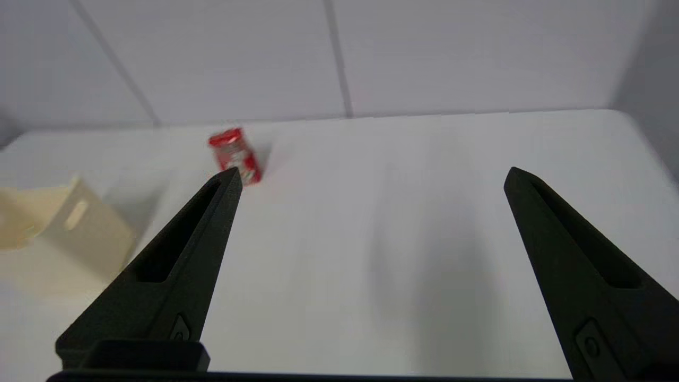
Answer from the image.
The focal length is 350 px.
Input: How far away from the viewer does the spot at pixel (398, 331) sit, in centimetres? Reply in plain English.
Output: The spot at pixel (398, 331) sits 35.3 centimetres from the camera.
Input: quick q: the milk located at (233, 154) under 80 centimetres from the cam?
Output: Yes
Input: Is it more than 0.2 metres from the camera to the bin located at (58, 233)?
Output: Yes
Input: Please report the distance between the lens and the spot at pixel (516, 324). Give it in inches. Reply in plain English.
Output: The estimated depth of the spot at pixel (516, 324) from the camera is 13.2 inches.
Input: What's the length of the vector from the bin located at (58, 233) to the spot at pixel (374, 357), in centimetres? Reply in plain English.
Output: The straight-line distance between the bin located at (58, 233) and the spot at pixel (374, 357) is 37.4 centimetres.
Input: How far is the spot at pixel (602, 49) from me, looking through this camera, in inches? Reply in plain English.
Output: In camera coordinates, the spot at pixel (602, 49) has a depth of 18.3 inches.
